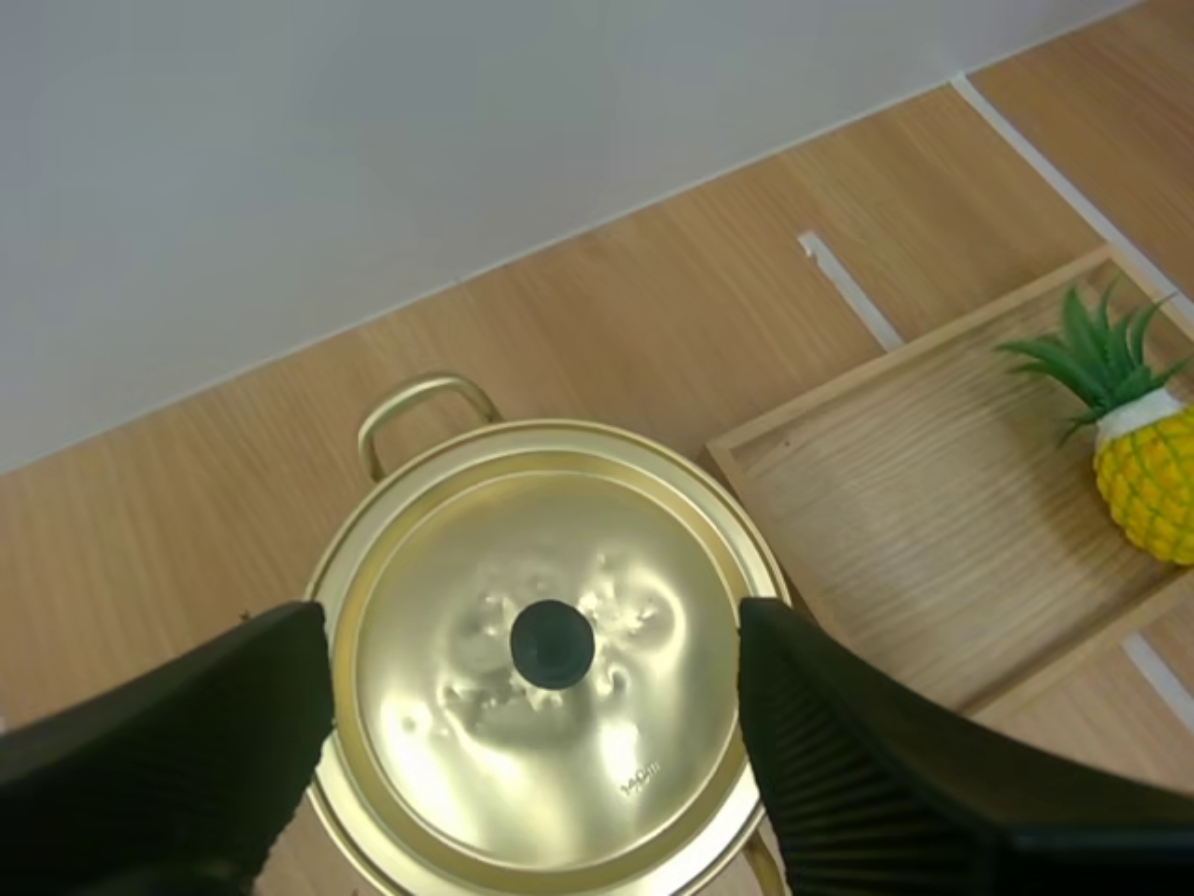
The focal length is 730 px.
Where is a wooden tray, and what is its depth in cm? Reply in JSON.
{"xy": [946, 540], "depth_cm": 33.6}
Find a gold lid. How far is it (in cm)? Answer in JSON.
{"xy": [532, 592], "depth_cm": 25.1}
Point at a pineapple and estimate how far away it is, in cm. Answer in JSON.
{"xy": [1096, 355], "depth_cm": 32.6}
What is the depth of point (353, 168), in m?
0.287
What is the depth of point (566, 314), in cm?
38.4
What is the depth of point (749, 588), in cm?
25.9
